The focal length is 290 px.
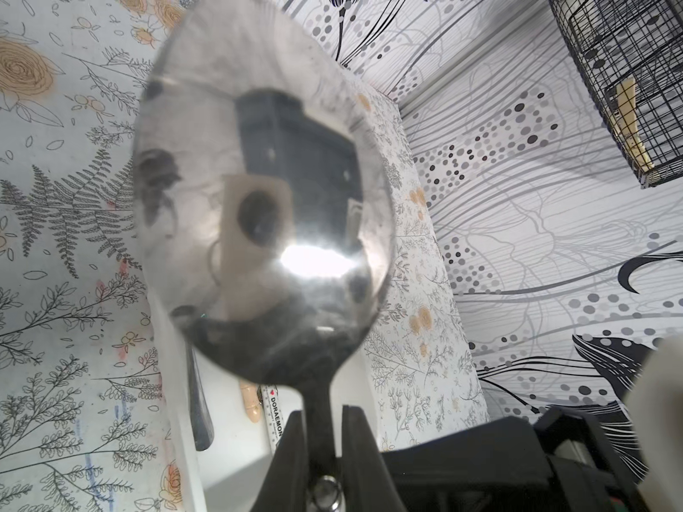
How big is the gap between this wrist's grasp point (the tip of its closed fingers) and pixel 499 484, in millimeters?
59

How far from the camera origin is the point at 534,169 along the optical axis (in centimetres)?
58.3

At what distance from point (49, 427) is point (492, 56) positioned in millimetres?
817

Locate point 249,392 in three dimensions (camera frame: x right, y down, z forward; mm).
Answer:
(-77, 107, 236)

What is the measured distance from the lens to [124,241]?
0.691 feet

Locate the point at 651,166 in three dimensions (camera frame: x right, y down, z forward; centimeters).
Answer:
(46.6, -12.7, 46.8)

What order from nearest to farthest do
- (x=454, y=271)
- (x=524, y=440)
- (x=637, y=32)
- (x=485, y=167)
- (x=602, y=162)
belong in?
(x=524, y=440) → (x=637, y=32) → (x=602, y=162) → (x=485, y=167) → (x=454, y=271)

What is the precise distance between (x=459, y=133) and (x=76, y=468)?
2.477 feet

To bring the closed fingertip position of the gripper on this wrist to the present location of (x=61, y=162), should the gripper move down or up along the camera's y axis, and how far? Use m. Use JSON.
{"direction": "up", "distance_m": 0.114}

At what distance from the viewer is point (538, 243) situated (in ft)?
1.928

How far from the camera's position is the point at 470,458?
0.101 meters

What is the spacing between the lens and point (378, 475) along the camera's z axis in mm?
66

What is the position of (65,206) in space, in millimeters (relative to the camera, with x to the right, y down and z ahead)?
(-195, -33, 190)

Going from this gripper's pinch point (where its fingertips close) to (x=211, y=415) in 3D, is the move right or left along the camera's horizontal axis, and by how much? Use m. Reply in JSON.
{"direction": "left", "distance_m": 0.095}

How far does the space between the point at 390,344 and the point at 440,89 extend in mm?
571

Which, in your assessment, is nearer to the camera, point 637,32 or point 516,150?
point 637,32

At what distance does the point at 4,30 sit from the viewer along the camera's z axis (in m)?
0.192

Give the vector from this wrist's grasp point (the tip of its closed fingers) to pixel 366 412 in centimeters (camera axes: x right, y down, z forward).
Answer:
(3.0, 9.3, 19.1)

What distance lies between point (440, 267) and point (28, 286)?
0.598 meters

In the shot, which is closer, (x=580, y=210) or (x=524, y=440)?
(x=524, y=440)

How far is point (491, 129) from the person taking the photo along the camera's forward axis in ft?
2.049

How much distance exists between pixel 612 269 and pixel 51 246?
745 mm

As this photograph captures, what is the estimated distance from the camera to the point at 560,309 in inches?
22.58

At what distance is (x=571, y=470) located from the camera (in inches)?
3.79

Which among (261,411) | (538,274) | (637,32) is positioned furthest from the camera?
(538,274)

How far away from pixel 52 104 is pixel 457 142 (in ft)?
2.229

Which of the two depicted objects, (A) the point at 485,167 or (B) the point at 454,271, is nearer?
(A) the point at 485,167
